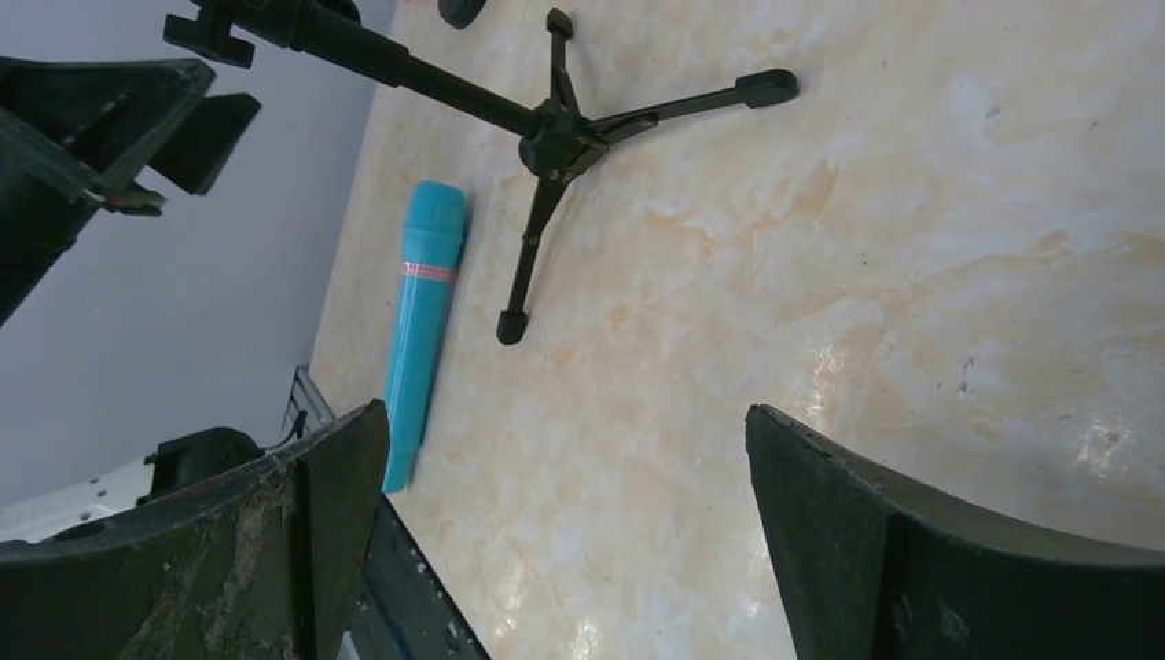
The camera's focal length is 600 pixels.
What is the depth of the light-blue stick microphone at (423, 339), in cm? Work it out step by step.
Physical span ≈ 3.5 cm
Edges: (393, 334), (441, 343)
Span in the image = √((441 − 393)² + (343 − 334)²) = 49 px
Depth = focal length × physical span ÷ span in the image = 600 × 3.5 ÷ 49 = 42.9 cm
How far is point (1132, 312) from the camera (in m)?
0.143
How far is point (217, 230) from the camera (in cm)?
72.4
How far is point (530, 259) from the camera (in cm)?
34.2
